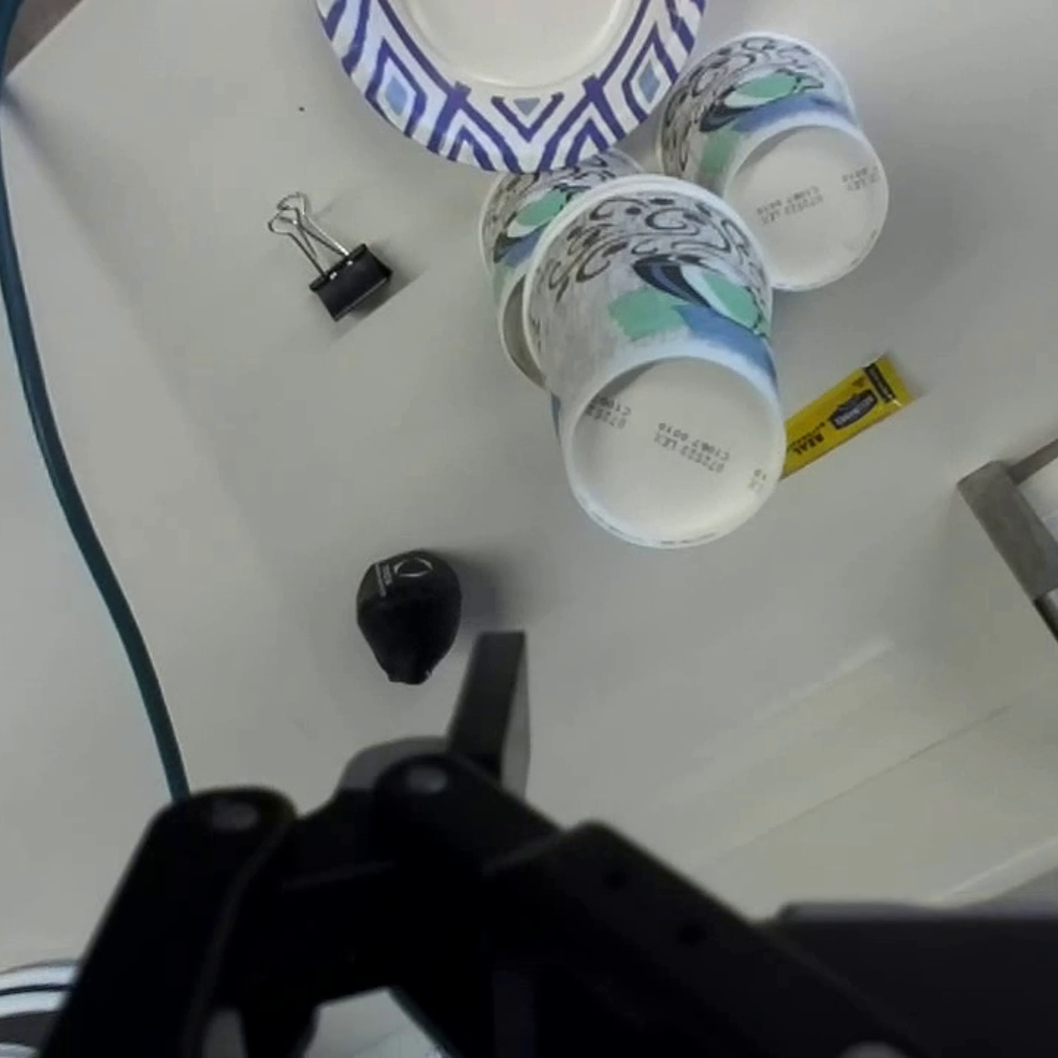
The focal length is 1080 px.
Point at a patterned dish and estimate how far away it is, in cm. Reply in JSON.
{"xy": [509, 132], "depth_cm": 45.0}
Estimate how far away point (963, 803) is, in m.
0.645
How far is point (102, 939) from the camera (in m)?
0.092
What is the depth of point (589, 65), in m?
0.455
